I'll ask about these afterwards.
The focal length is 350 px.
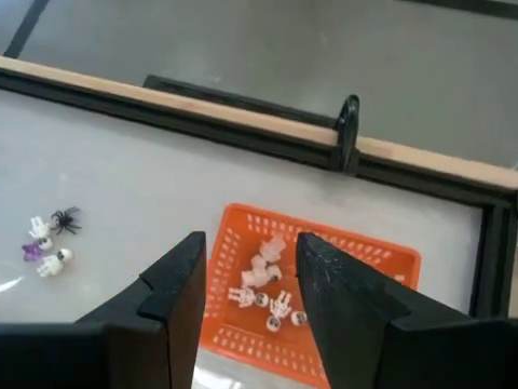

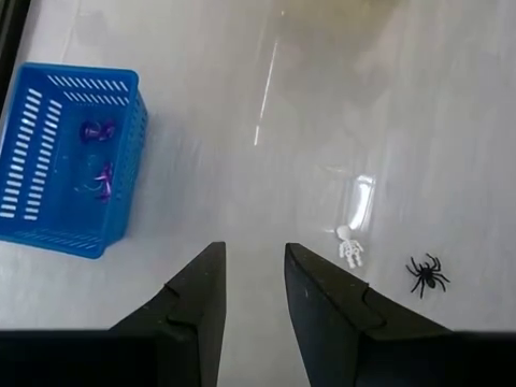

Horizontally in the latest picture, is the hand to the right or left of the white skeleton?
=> Left.
